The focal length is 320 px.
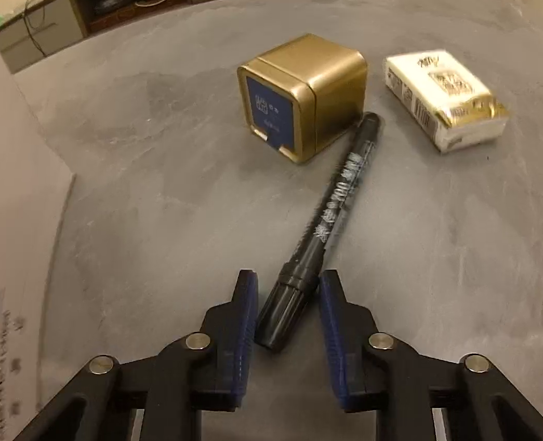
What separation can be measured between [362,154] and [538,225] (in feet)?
0.355

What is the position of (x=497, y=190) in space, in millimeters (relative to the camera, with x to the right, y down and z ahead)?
(124, -14, 144)

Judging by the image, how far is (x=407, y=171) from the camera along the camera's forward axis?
15.7 cm

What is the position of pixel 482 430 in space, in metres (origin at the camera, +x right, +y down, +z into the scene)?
(0.043, 0.045, 0.045)

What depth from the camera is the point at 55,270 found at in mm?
145

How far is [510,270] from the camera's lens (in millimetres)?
120

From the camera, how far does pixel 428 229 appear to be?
138 millimetres

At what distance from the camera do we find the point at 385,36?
0.241 meters

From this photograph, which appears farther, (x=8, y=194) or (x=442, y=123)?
(x=442, y=123)

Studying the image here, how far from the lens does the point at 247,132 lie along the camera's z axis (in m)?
0.184

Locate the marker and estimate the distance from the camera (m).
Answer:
[331,227], 0.133 m

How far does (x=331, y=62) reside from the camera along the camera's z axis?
14.0 centimetres

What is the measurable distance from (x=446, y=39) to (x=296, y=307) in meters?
0.283

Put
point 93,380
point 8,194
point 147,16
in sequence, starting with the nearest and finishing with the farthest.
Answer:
point 93,380, point 8,194, point 147,16

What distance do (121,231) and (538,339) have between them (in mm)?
210

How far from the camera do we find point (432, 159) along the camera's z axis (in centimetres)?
16.0

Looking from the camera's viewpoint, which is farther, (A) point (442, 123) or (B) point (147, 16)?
(B) point (147, 16)

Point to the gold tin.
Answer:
[307, 97]

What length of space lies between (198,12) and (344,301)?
360 millimetres
